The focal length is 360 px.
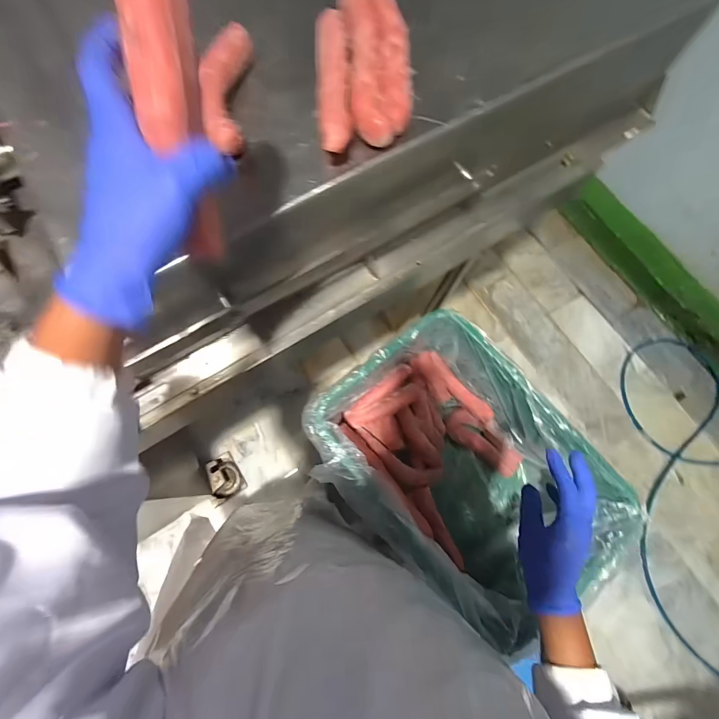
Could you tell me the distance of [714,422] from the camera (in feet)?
4.703

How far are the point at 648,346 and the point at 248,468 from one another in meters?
1.682

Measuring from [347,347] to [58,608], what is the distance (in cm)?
128.6

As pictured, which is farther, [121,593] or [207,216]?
[207,216]

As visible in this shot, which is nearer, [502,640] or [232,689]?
[232,689]

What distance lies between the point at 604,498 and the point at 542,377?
2.955 ft

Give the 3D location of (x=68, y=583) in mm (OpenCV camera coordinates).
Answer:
(-150, 116, 186)

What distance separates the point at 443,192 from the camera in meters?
0.543

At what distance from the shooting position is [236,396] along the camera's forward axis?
1356 mm

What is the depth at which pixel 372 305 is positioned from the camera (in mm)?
1423

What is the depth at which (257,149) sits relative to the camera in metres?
0.422

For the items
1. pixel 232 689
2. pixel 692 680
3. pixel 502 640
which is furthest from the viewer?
pixel 692 680

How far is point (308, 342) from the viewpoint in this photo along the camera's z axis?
1.431 meters

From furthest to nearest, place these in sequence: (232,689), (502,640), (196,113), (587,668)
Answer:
(502,640) → (587,668) → (196,113) → (232,689)

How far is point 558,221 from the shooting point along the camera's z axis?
5.495 feet

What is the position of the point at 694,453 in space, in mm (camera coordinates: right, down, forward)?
(1382, 388, 1483)

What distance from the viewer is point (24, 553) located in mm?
190

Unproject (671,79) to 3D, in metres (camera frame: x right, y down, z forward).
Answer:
(1.282, -1.150, 1.476)

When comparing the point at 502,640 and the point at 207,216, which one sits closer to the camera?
the point at 207,216

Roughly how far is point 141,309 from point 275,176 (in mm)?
272

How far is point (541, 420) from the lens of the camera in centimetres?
66.8

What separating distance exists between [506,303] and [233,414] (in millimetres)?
1193

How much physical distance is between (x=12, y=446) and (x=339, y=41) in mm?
516
